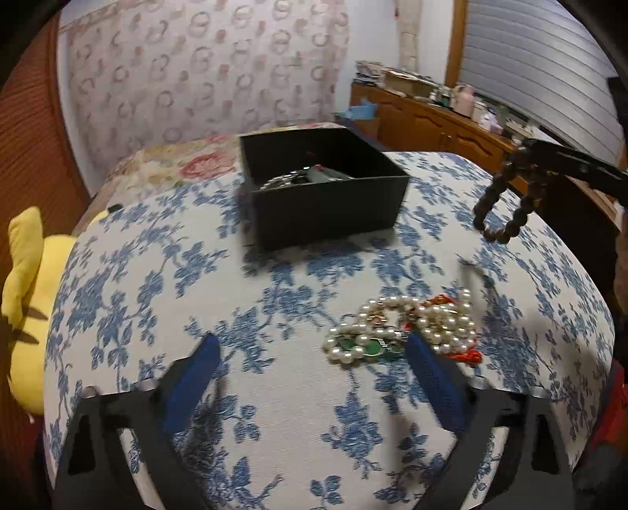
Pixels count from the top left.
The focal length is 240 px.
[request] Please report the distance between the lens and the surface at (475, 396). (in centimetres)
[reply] About 6.0 cm.
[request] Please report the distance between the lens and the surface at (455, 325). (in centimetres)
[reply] About 13.1 cm.
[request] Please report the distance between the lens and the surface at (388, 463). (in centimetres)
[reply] About 9.4 cm.
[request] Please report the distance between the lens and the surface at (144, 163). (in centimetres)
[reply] About 88.0 cm.
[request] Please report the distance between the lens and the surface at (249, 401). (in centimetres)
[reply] About 11.6 cm.
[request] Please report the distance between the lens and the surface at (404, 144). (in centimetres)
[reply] About 151.8 cm.
